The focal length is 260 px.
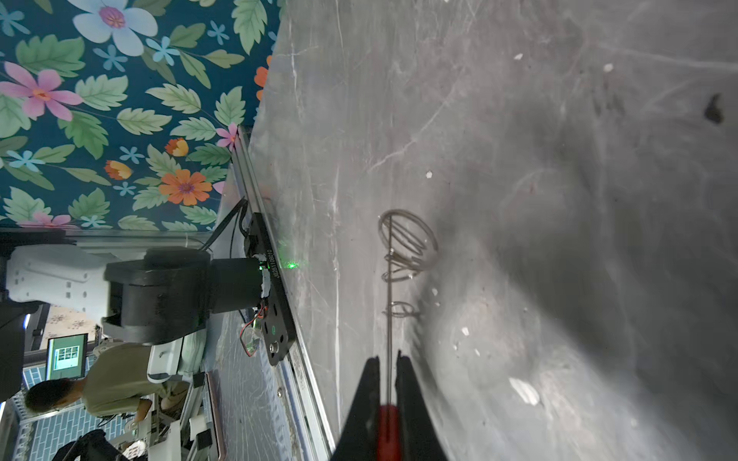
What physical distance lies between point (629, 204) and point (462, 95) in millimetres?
98

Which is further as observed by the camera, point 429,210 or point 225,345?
point 225,345

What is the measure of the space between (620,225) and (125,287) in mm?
373

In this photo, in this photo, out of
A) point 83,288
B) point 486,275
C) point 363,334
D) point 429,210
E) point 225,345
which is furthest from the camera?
point 225,345

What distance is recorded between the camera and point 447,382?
15.6 centimetres

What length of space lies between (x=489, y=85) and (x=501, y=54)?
0.050 feet

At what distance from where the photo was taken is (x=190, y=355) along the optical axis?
596mm

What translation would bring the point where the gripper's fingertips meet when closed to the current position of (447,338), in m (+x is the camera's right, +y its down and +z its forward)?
(0.038, 0.015, 0.062)

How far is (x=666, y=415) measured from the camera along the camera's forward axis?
92 millimetres

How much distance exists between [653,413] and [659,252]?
0.182ft

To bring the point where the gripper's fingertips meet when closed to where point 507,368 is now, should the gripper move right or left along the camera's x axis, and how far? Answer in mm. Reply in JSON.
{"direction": "right", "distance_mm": 62}

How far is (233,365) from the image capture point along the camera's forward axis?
0.455 metres

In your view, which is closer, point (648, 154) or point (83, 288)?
point (648, 154)

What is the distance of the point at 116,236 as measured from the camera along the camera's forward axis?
53.4 centimetres

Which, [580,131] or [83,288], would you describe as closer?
[580,131]

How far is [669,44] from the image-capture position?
9.4cm

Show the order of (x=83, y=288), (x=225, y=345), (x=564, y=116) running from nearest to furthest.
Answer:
(x=564, y=116)
(x=83, y=288)
(x=225, y=345)

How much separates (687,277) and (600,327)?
1.28 inches

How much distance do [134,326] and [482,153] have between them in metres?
0.334

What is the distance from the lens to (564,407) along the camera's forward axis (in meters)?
0.113

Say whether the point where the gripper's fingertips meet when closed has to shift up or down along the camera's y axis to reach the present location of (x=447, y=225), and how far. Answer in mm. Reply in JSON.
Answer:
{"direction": "up", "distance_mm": 49}

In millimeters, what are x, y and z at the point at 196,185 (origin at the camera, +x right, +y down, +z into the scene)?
(-410, -75, 557)

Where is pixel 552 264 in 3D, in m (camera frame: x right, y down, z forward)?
(0.075, 0.018, 0.119)

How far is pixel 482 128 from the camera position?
5.73 inches

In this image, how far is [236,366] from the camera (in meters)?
0.441

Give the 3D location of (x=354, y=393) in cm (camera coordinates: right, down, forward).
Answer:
(-0.9, 4.6, 7.5)

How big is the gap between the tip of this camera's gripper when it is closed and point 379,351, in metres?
0.113
